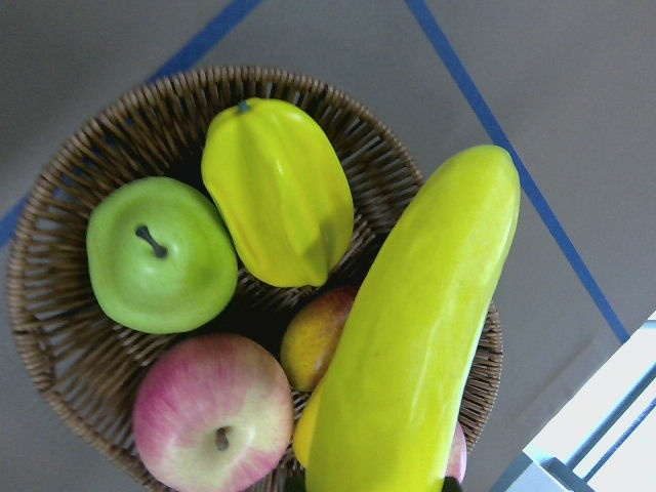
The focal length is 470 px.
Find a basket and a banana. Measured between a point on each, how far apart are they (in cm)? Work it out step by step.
Basket: pixel (62, 339), depth ≈ 24.9 cm
Banana: pixel (410, 339), depth ≈ 15.9 cm
Difference across the image ≈ 16.9 cm
Depth difference = 24.9 − 15.9 = 9.0 cm
Straight-line distance = √(difference across the image² + depth difference²) = √(16.9² + 9.0²) = 19.1 cm
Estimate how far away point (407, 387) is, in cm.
15.4
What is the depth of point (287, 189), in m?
0.22
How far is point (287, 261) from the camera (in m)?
0.24
